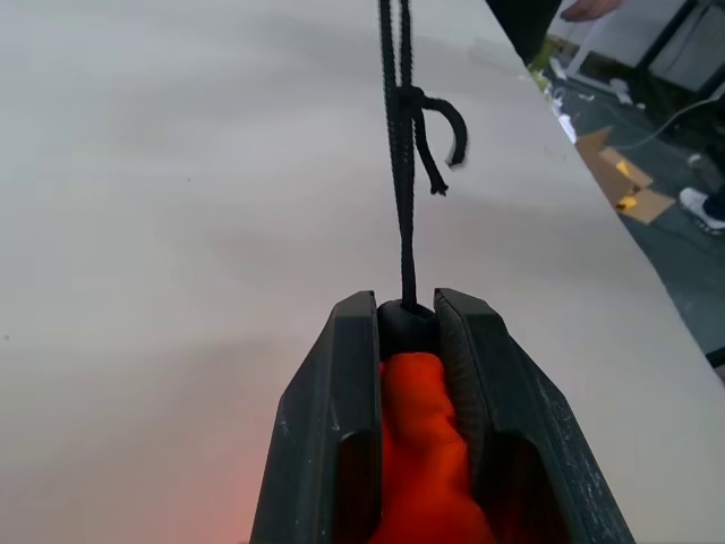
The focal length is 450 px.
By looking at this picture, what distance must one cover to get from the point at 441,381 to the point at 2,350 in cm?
12.3

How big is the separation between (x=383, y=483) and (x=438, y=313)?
0.117 feet

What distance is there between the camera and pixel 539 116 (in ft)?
1.080

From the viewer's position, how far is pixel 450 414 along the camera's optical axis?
0.240 feet

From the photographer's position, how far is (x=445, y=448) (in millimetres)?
68

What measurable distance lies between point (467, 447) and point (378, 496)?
0.051 feet

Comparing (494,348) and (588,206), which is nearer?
(494,348)

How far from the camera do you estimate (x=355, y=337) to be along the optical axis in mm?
77

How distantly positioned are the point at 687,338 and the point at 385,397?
0.667ft

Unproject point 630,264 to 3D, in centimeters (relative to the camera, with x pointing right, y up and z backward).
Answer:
(14.4, 0.4, -23.9)

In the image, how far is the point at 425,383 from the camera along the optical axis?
78 mm

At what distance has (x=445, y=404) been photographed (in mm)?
75

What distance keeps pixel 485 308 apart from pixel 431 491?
1.33 inches

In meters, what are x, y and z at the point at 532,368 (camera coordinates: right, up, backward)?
(0.027, -0.015, -0.070)

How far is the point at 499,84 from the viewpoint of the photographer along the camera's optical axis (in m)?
0.342

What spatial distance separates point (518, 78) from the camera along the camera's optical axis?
1.189 feet

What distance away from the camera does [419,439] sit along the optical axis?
70mm

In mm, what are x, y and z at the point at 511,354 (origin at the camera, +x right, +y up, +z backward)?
(24, -13, -72)
